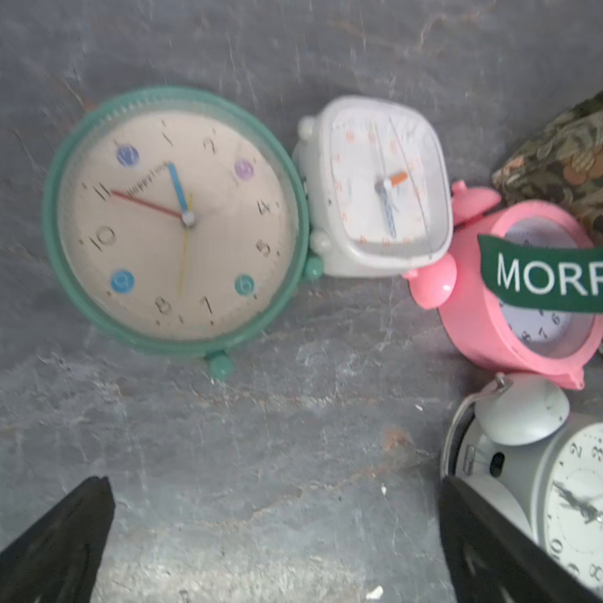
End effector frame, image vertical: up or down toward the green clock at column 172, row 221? Up
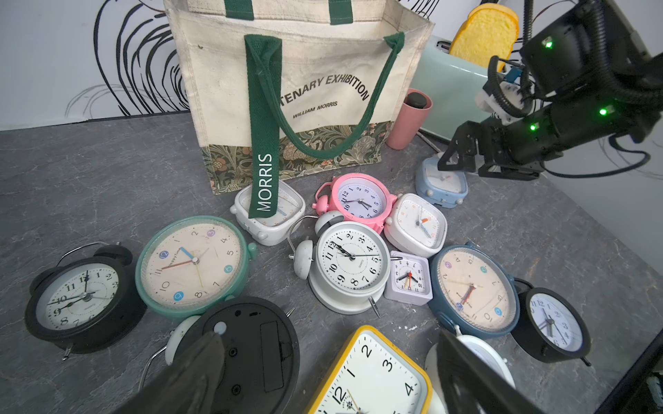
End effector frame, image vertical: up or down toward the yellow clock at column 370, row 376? Down
